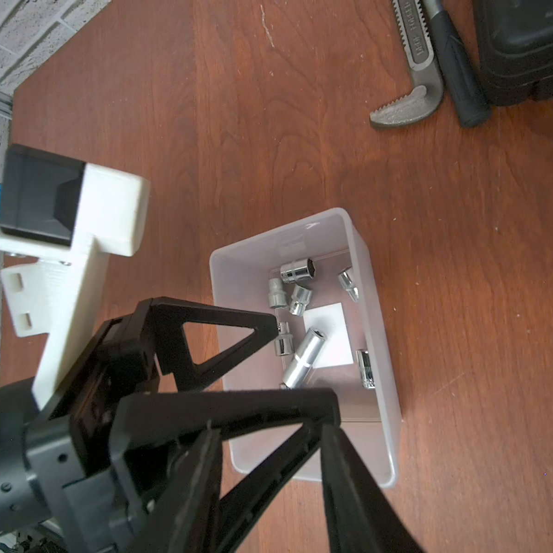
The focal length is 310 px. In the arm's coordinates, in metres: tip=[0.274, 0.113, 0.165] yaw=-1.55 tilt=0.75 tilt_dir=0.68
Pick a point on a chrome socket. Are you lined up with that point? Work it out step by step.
Chrome socket: at (296, 271)
Spot straight below the gripper: (381, 365)
Error right in the image ≈ -0.063 m
Error up in the image ≈ 0.068 m
Image right, in the arm's axes = (cos(yaw), sin(yaw)) = (cos(-1.55), sin(-1.55)) = (0.021, -1.000)
Image up, in the arm's axes = (-sin(yaw), cos(yaw)) = (1.000, 0.021)
Move = error right · image right + error up · image up = -0.063 · (0.021, -1.000) + 0.068 · (1.000, 0.021) = (0.067, 0.064) m
Goal = tip + move = (0.274, 0.113) + (0.067, 0.064) = (0.341, 0.177) m
Length of the move = √(0.067² + 0.064²) = 0.093 m
Lined up (within 0.02 m)? 0.093 ≥ 0.02, so no
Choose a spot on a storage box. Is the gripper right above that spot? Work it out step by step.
Storage box: at (244, 283)
Spot straight below the gripper: (381, 365)
Error right in the image ≈ -0.100 m
Error up in the image ≈ 0.059 m
Image right, in the arm's axes = (cos(yaw), sin(yaw)) = (cos(-1.55), sin(-1.55)) = (0.021, -1.000)
Image up, in the arm's axes = (-sin(yaw), cos(yaw)) = (1.000, 0.021)
Move = error right · image right + error up · image up = -0.100 · (0.021, -1.000) + 0.059 · (1.000, 0.021) = (0.057, 0.101) m
Goal = tip + move = (0.274, 0.113) + (0.057, 0.101) = (0.331, 0.214) m
Length of the move = √(0.057² + 0.101²) = 0.116 m
Lined up (within 0.02 m)? 0.116 ≥ 0.02, so no
